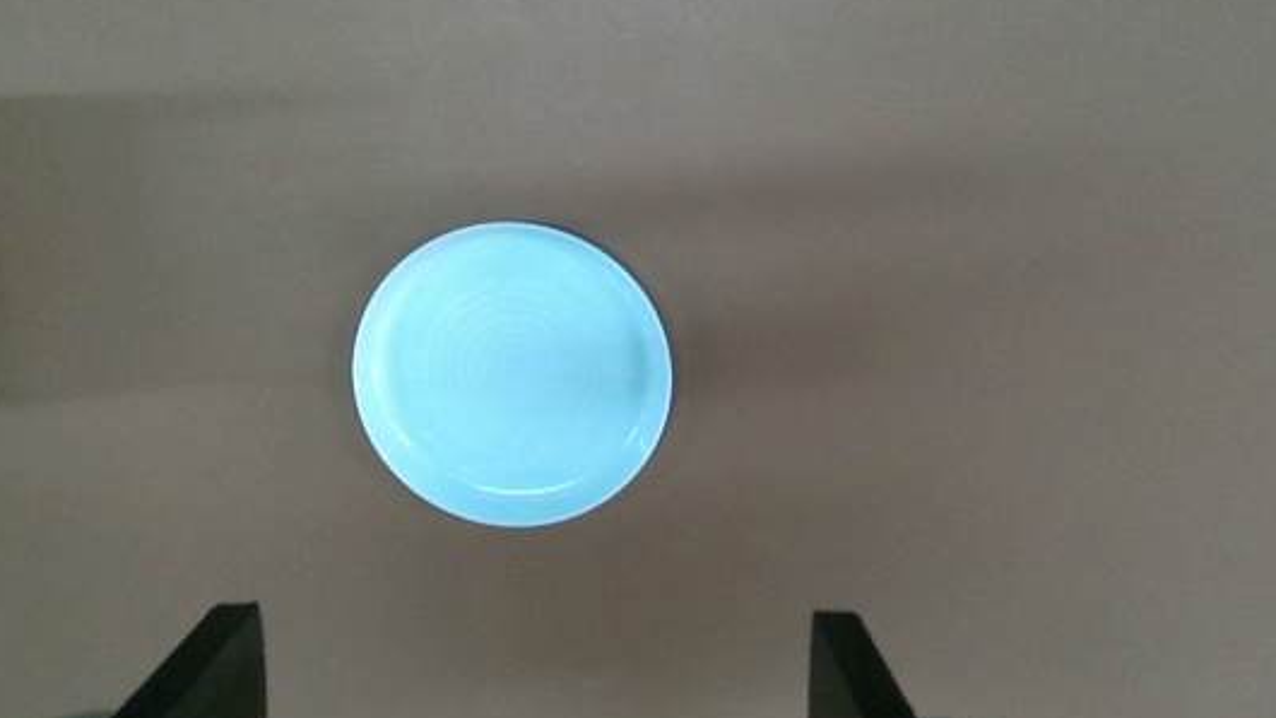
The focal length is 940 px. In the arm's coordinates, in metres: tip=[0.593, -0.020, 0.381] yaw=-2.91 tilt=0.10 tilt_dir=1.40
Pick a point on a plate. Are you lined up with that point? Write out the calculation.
Plate: at (514, 357)
Where the gripper would land: (609, 260)
Offset right in the image ≈ -0.057 m
Offset up in the image ≈ -0.060 m
Image right, in the arm's axes = (cos(yaw), sin(yaw)) = (cos(-2.91), sin(-2.91)) = (-0.973, -0.230)
Image up, in the arm's axes = (-sin(yaw), cos(yaw)) = (0.230, -0.973)
Move = offset right × image right + offset up × image up = -0.057 × (-0.973, -0.230) + (-0.060) × (0.230, -0.973) = (0.042, 0.071) m
Goal = tip + move = (0.593, -0.020) + (0.042, 0.071) = (0.635, 0.051) m
Length of the move = √(0.042² + 0.071²) = 0.082 m
Lined up (within 0.02 m)? 0.082 ≥ 0.02, so no
